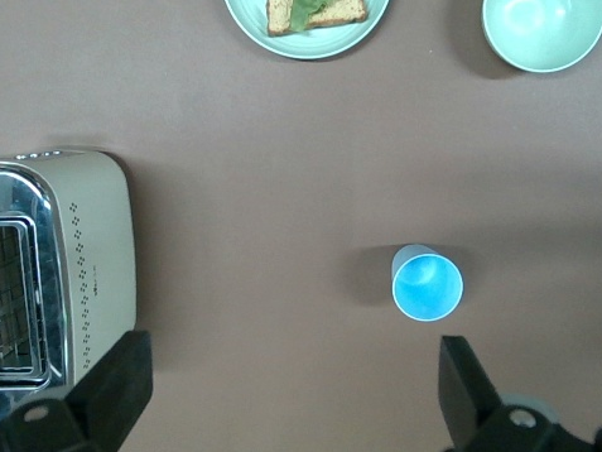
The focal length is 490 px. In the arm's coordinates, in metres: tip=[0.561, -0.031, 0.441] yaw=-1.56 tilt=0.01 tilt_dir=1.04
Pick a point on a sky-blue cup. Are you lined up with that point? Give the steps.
Sky-blue cup: at (428, 284)
Where the gripper would land: (322, 197)
Gap right in the image ~ 0.126 m
Gap up in the image ~ -0.104 m
Image right, in the arm's axes = (cos(yaw), sin(yaw)) = (cos(-1.56), sin(-1.56)) = (0.011, -1.000)
Image up, in the arm's axes = (-sin(yaw), cos(yaw)) = (1.000, 0.011)
Move = gap right * image right + gap up * image up = 0.126 * (0.011, -1.000) + (-0.104) * (1.000, 0.011) = (-0.103, -0.127) m
Target = tip + move = (0.561, -0.031) + (-0.103, -0.127) = (0.458, -0.158) m
Length of the move = sqrt((-0.103)**2 + (-0.127)**2) = 0.164 m
Lined up (within 0.02 m)? 0.164 >= 0.02, so no
